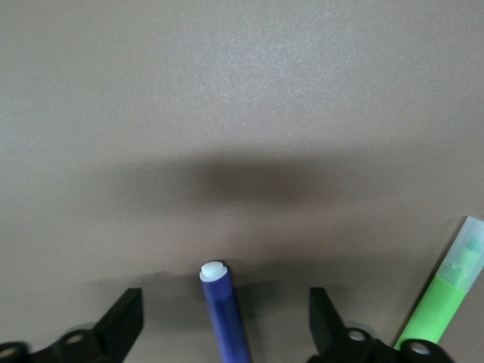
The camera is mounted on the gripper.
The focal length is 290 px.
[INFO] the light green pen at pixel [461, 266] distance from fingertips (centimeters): 12.2
